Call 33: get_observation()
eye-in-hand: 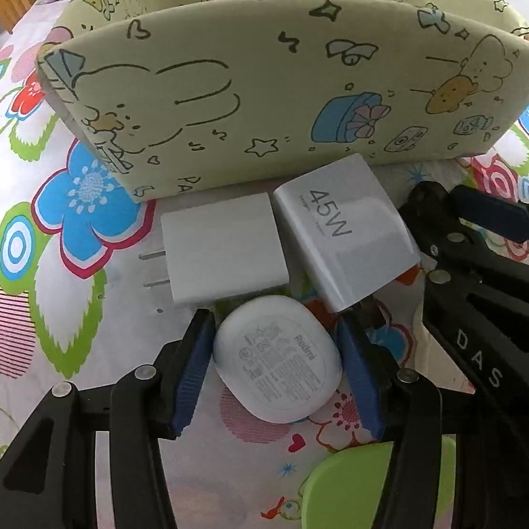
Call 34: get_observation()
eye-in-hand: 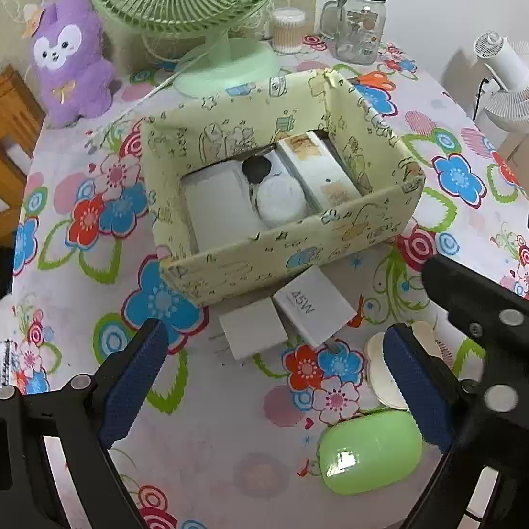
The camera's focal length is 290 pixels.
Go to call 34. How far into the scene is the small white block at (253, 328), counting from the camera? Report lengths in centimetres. approx. 22.3cm
